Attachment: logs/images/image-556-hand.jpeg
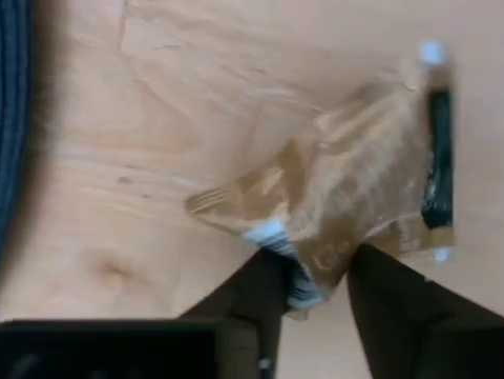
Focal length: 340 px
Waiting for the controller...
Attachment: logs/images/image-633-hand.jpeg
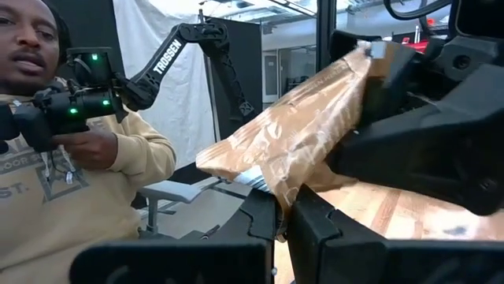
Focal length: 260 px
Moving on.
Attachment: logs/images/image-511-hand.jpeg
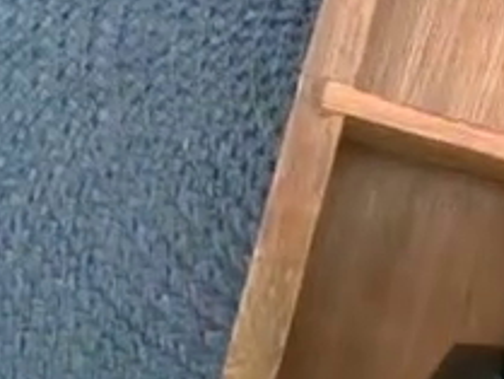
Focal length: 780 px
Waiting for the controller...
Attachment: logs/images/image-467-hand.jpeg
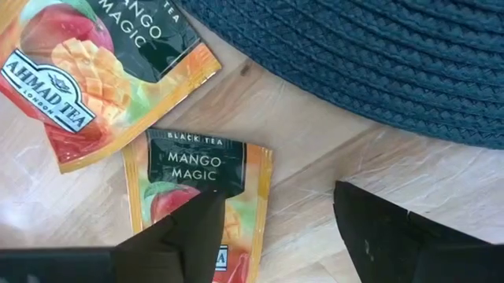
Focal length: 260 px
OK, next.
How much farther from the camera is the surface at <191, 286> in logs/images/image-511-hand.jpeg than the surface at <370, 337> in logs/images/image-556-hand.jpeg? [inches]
3.5 inches
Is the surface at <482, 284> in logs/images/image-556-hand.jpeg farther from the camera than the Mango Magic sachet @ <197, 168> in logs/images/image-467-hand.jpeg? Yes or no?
no
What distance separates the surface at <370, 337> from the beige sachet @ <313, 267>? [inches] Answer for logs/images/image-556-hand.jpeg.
around 0.9 inches
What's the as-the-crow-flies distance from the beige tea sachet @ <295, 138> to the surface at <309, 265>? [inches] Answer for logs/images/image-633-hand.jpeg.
around 1.8 inches
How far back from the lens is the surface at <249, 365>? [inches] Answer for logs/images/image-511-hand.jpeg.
around 4.5 inches
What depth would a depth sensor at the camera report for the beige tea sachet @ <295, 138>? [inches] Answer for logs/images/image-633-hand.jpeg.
around 3.8 inches
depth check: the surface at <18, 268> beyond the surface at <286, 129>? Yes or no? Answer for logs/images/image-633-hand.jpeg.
yes
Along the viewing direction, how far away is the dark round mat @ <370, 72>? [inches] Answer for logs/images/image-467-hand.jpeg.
around 2.9 inches
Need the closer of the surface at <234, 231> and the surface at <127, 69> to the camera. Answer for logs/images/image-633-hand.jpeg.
the surface at <234, 231>
